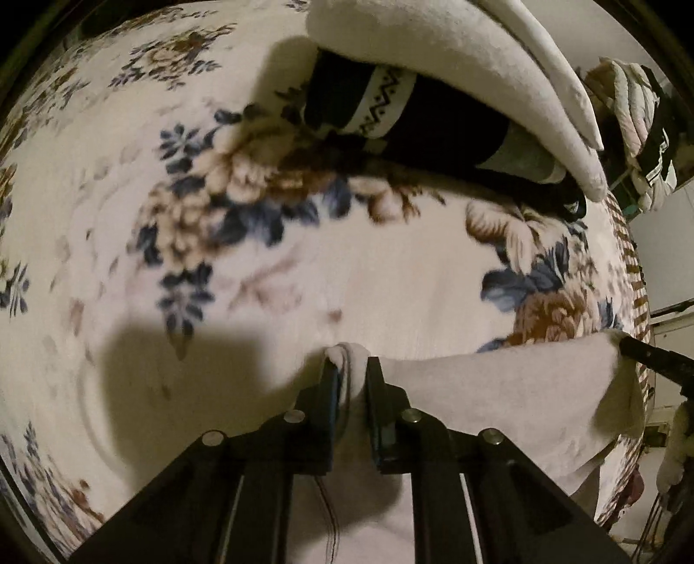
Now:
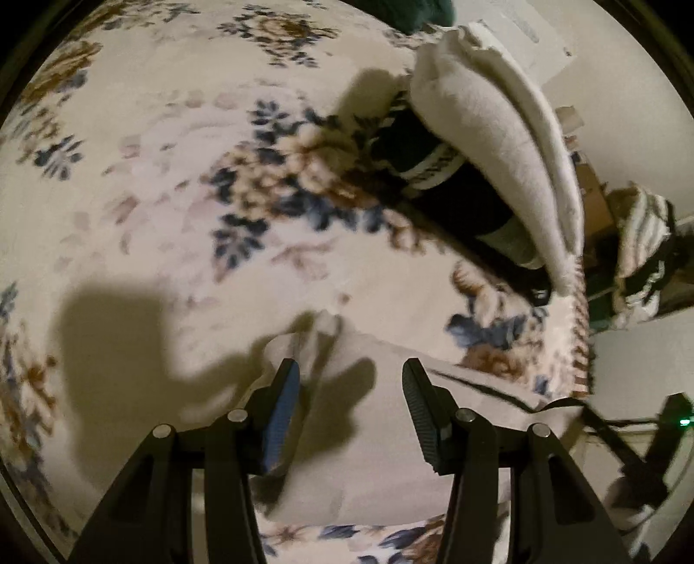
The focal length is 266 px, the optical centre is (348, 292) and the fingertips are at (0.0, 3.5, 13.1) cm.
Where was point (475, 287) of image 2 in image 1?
[498, 229]
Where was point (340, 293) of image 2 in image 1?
[327, 313]
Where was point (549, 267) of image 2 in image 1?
[575, 173]
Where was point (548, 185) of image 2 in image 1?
[538, 68]
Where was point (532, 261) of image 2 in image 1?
[553, 172]
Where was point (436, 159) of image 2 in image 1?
[376, 90]
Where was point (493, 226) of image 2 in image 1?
[492, 145]
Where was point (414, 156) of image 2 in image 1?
[349, 100]
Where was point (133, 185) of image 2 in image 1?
[75, 288]
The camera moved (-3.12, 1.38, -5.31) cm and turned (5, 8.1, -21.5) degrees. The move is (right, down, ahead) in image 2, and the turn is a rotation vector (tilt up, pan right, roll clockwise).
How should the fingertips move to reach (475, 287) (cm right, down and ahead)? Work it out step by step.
In image 1: (498, 229)
Lens distortion: significant, but it mostly cancels in the depth
Without the rotation = (498, 229) rotated by (-5, -8.1, 21.5) degrees = (459, 304)
Disparity in y = 304 - 287 = 17 px
Pixels from centre = 304 - 292 = 12 px
Depth = (focal length * move down - pixels from centre * move ahead) / disparity = (266 * 1.38 - 12 * (-5.31)) / 17 = (367.08 - (-63.72)) / 17 = 430.8 / 17 = 25.3 cm
Right of the camera: about 13.0 cm
Down from the camera: about -0.5 cm
Offset = (right, down, depth) - fingertips = (13.0, -0.5, 25.3) - (0.0, 3.5, 13.1) = (13.0, -4.0, 12.2) cm
Would closing now pinch that exact spot? no
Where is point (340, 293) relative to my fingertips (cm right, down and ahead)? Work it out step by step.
In image 1: (327, 313)
Lens distortion: small
Without the rotation = (327, 313) rotated by (-5, -8.1, 21.5) degrees = (278, 320)
Disparity in x = 278 - 340 = -62 px
Pixels from centre = 278 - 348 = -70 px
Depth = (focal length * move right - pixels from centre * move ahead) / disparity = (266 * (-3.12) - (-70) * (-5.31)) / (-62) = (-829.92 - 371.7) / (-62) = -1201.62 / (-62) = 19.4 cm
Right of the camera = (x - centre x) * depth / focal length = (340 - 348) * 19.4 / 266 = -0.6 cm
Down from the camera = (y - centre y) * depth / focal length = (293 - 292) * 19.4 / 266 = 0.1 cm
Offset = (right, down, depth) - fingertips = (-0.6, 0.1, 19.4) - (0.0, 3.5, 13.1) = (-0.6, -3.4, 6.3) cm
Would closing now pinch that exact spot? no
